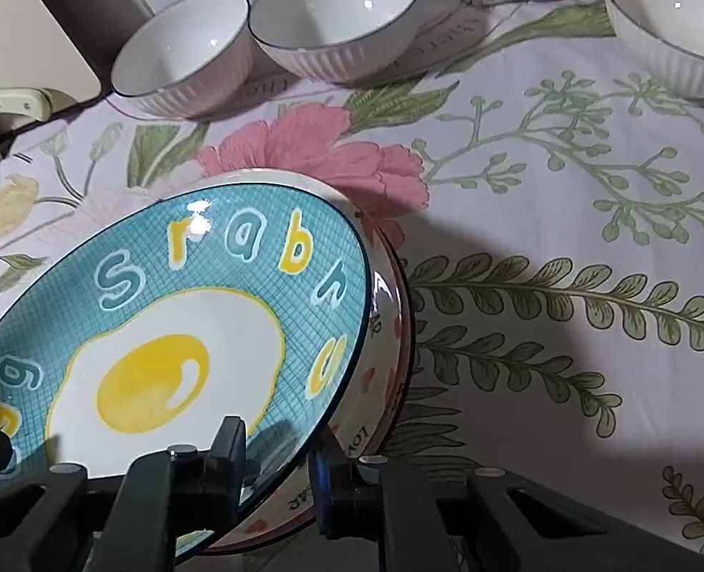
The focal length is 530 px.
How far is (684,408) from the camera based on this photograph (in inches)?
8.10

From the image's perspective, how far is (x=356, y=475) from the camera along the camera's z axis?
0.098 m

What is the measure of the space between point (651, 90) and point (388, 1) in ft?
0.609

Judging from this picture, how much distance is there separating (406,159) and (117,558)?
11.13 inches

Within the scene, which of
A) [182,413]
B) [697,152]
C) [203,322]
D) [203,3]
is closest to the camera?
[182,413]

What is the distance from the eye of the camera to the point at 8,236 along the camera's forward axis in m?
0.402

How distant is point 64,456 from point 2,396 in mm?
48

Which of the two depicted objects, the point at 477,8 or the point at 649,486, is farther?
the point at 477,8

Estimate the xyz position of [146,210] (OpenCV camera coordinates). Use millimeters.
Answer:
(-96, -37, 238)

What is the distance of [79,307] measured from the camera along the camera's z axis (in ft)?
0.736

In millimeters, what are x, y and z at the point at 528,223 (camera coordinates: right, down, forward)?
(93, -33, 269)

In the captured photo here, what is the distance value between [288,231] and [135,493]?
5.45 inches

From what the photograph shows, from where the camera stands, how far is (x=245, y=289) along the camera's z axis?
20.6 cm

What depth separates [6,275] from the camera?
1.249ft

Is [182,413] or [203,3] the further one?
[203,3]

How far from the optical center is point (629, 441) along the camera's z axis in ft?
0.682

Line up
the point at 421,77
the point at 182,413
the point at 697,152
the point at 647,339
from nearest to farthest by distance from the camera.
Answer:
the point at 182,413 < the point at 647,339 < the point at 697,152 < the point at 421,77

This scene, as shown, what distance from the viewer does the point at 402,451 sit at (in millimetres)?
235

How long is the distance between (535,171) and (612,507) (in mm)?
177

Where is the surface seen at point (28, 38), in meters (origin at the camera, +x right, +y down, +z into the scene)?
(-0.279, -0.230, 0.378)

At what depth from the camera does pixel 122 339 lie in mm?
212

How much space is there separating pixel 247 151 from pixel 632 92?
0.258 metres

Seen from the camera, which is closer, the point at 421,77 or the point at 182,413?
the point at 182,413
